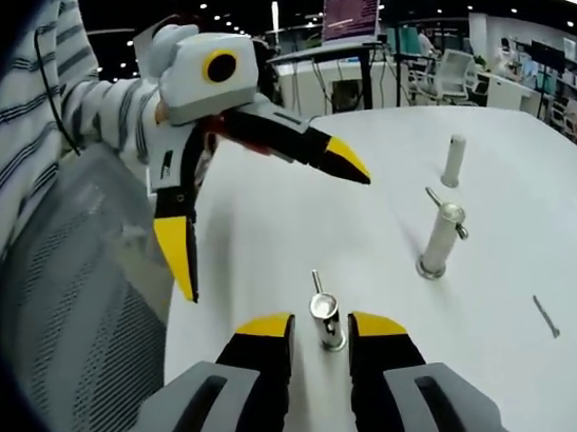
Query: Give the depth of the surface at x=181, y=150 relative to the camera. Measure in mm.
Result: Roughly 139 millimeters from the viewpoint.
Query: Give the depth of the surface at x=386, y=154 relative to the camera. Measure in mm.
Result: Roughly 308 millimeters from the viewpoint.
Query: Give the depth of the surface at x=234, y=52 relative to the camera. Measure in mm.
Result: Roughly 121 millimeters from the viewpoint.
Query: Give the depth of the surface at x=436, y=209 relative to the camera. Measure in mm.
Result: Roughly 204 millimeters from the viewpoint.
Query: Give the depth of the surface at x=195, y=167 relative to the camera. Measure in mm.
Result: Roughly 154 millimeters from the viewpoint.
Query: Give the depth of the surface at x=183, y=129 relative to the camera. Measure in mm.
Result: Roughly 147 millimeters from the viewpoint.
